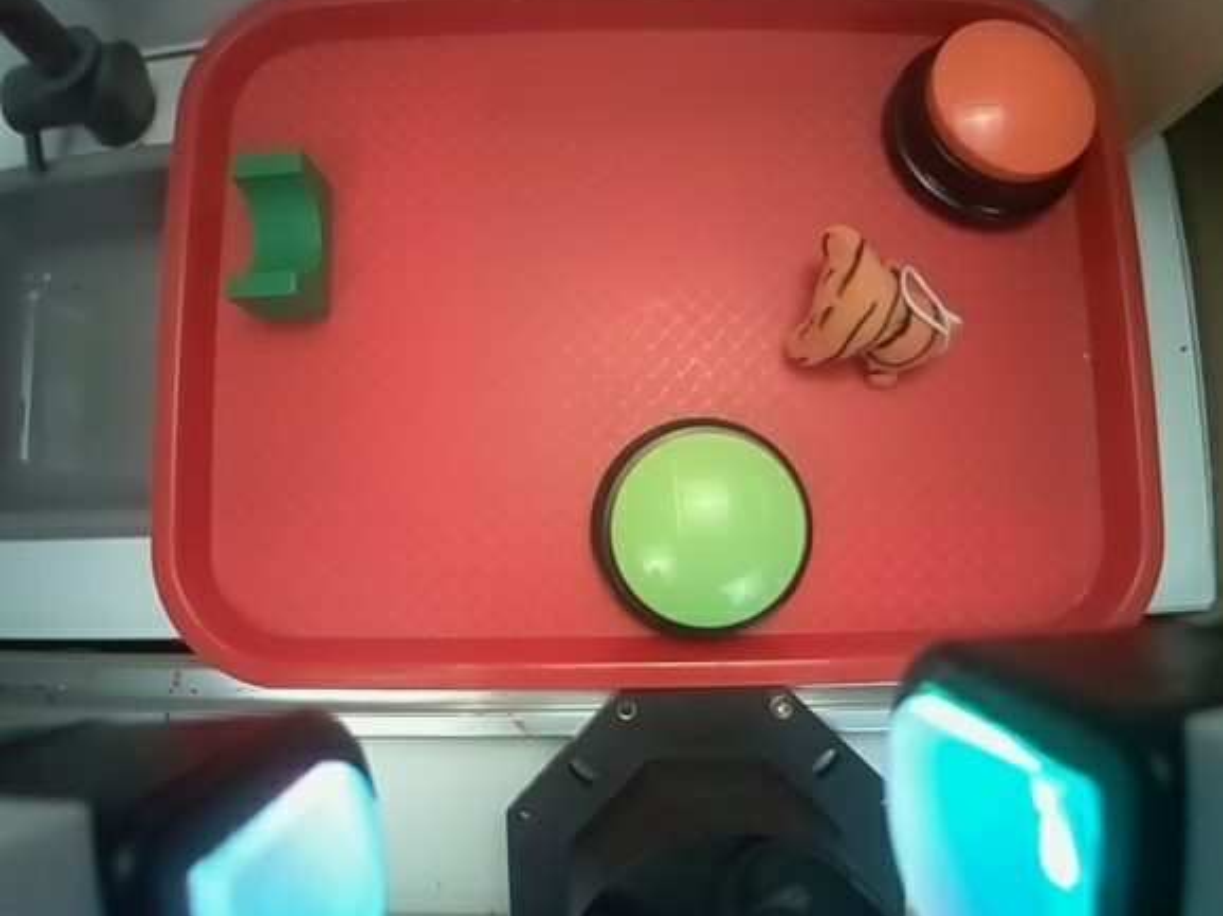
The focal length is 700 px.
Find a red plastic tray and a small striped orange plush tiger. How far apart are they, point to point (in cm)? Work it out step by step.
Red plastic tray: pixel (212, 599), depth ≈ 27.8 cm
Small striped orange plush tiger: pixel (868, 309), depth ≈ 25.2 cm
Difference in the image plane ≈ 28.1 cm
Depth difference = 27.8 - 25.2 = 2.6 cm
Distance = sqrt(difference in the image plane^2 + depth difference^2) = sqrt(28.1^2 + 2.6^2) = 28.2 cm
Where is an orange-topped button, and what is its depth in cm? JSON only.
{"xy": [1014, 102], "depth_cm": 26.9}
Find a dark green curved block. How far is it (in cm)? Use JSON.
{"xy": [284, 235], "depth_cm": 28.2}
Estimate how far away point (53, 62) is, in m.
0.258
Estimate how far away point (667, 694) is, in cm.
26.9
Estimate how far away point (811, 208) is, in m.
0.293
